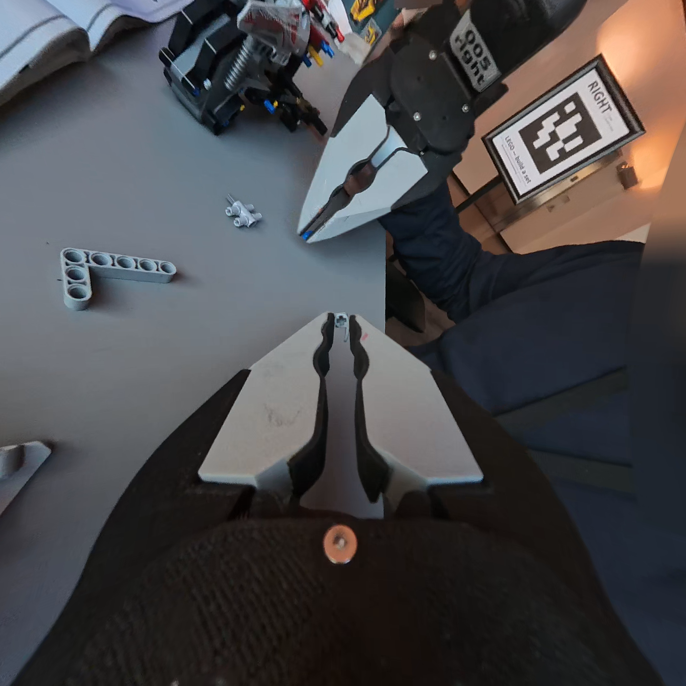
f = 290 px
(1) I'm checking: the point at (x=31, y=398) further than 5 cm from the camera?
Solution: yep
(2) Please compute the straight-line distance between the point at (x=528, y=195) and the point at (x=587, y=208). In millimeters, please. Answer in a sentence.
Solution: Taking depth into account, the point at (x=528, y=195) and the point at (x=587, y=208) are 5011 mm apart.
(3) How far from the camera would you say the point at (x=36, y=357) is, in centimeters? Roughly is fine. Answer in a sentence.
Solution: In this image, the depth of the point at (x=36, y=357) is roughly 10 cm.
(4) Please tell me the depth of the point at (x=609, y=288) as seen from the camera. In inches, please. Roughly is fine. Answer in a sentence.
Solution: The point at (x=609, y=288) is at a depth of 10 in.
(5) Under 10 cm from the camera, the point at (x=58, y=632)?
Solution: yep
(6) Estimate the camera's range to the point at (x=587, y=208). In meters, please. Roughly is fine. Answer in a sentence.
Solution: Looking through the camera, the point at (x=587, y=208) is about 4.39 m away.
